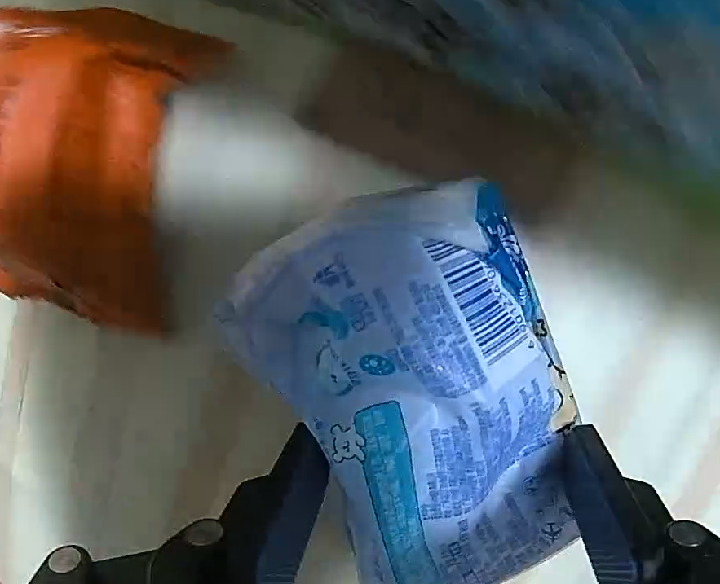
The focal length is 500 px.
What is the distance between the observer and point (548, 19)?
0.091 metres

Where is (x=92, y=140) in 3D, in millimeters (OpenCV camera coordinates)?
(-75, -41, 121)

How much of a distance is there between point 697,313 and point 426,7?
0.372 ft

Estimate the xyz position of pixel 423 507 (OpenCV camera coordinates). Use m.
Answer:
(0.012, 0.043, 0.094)

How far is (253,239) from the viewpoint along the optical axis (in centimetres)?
13.3

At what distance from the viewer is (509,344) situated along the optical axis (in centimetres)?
9.6

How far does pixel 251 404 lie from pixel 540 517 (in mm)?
82

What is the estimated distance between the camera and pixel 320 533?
138 millimetres

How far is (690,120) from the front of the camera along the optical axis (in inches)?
3.75

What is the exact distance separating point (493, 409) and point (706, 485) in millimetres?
96

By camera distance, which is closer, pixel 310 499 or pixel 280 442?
pixel 310 499

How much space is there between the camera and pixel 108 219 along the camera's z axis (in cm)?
12.8

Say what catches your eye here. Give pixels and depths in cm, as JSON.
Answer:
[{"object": "pale blue crinkly snack packet", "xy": [424, 388], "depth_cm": 9.4}]

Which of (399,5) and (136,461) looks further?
(136,461)

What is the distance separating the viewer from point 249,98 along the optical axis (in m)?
0.131

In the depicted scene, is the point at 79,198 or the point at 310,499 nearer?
the point at 310,499

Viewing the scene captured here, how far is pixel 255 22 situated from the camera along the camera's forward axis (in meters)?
0.129

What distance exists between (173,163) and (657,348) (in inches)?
5.82
